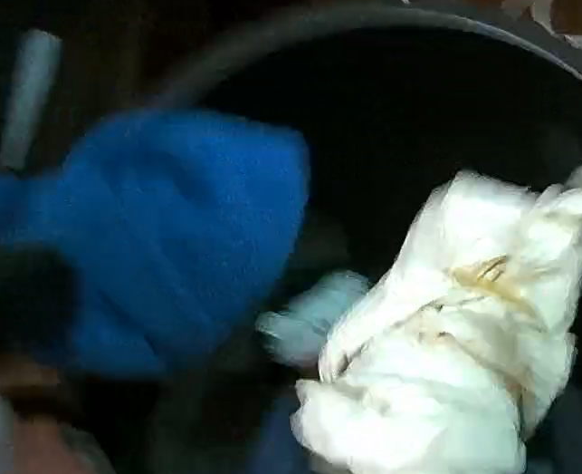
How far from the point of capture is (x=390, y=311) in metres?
0.106

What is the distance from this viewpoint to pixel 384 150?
298mm

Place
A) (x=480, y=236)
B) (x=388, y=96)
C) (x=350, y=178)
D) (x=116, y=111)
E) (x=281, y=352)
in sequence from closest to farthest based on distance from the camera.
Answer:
1. (x=480, y=236)
2. (x=388, y=96)
3. (x=350, y=178)
4. (x=281, y=352)
5. (x=116, y=111)

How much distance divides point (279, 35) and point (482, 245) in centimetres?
15.8

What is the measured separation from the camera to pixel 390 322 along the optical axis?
105mm

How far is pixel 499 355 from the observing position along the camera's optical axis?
9.6cm

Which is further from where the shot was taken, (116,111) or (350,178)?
(116,111)

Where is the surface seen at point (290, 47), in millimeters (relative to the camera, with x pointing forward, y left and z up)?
(234, 3, 82)

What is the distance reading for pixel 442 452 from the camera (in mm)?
85

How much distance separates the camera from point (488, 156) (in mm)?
267

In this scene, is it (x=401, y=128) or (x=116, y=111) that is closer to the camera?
(x=401, y=128)

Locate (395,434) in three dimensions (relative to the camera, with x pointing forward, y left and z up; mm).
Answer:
(88, -17, -33)

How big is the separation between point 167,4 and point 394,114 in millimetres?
472

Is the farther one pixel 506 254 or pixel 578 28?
pixel 578 28

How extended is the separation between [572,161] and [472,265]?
0.487 feet

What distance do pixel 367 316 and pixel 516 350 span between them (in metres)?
0.030

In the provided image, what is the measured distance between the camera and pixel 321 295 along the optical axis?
38.4 centimetres

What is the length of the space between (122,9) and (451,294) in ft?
1.772

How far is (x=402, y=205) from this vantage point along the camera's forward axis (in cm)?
33.9

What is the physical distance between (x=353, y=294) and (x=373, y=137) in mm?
135

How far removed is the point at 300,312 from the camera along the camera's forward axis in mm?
376

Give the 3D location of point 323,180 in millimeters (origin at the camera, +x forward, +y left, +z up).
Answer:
(318, -18, 32)

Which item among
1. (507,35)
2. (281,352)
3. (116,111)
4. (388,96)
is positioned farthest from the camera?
(116,111)
